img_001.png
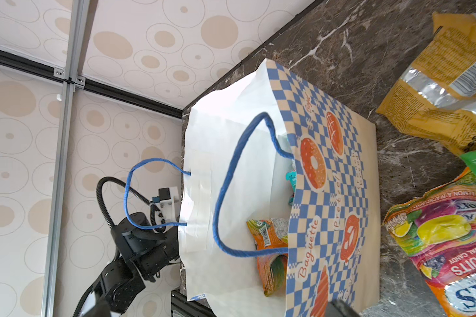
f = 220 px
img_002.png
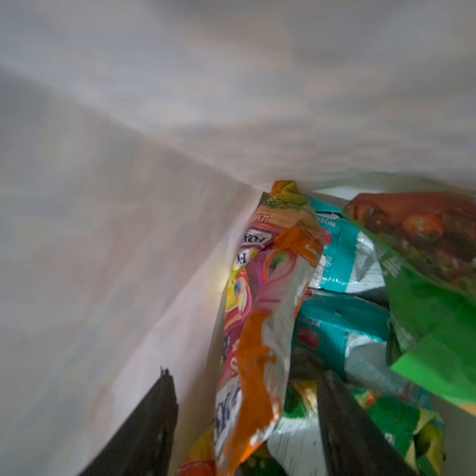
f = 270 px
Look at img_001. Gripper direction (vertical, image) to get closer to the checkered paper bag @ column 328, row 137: up.
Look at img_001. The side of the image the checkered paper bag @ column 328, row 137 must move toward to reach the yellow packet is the right.
